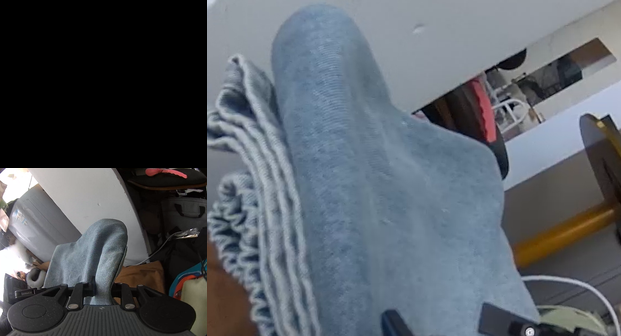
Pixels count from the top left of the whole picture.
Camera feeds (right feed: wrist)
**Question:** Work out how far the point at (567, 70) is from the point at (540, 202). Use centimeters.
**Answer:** About 197.7 centimeters.

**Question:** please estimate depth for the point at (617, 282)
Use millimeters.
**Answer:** About 2493 millimeters.

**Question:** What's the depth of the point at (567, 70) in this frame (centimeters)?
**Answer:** About 372.6 centimeters.

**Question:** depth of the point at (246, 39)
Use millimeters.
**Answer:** About 306 millimeters.

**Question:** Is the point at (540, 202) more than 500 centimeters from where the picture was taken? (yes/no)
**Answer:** No.

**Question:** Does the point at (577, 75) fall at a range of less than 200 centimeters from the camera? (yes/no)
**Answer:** No.

